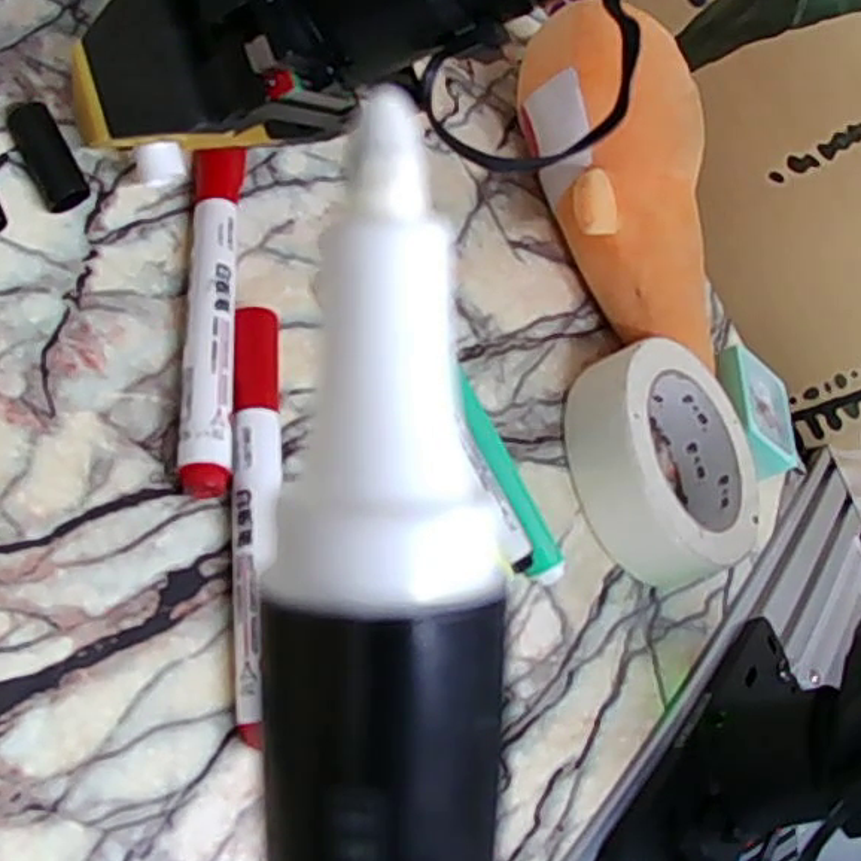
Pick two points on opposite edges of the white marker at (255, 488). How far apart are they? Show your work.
Physical size ≈ 14.2 cm
Edges: (250, 745), (260, 308)
Size in pixels = √((260 - 250)² + (745 - 308)²) = 437 px
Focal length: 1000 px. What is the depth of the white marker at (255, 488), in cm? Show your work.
Distance from the camera = focal length × physical size / size in pixels = 1000 × 14.2 / 437 = 32.5 cm
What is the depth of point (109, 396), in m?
0.298
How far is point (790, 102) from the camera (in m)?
0.591
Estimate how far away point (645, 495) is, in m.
0.417
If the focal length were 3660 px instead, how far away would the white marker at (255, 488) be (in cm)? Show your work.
Distance from the camera = focal length × physical size / size in pixels = 3660 × 14.2 / 437 = 118.9 cm
